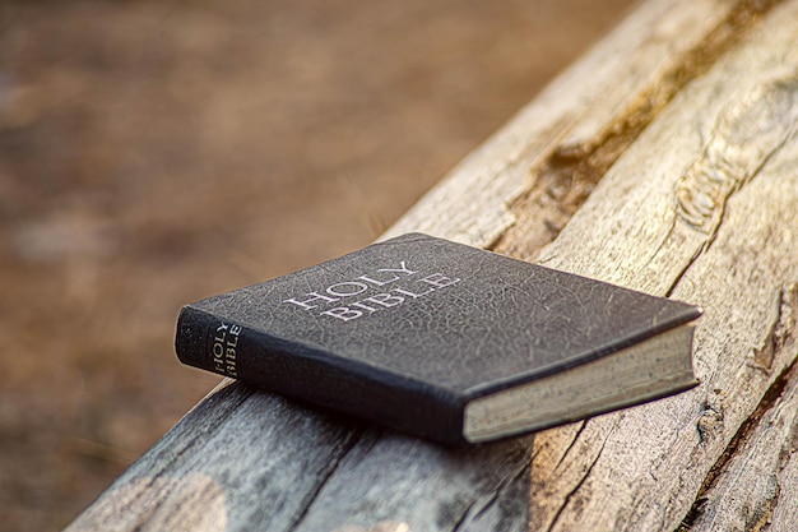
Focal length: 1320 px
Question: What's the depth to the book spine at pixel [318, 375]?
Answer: 46.4 centimeters

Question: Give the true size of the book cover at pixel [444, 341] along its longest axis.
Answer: 18.1 centimeters

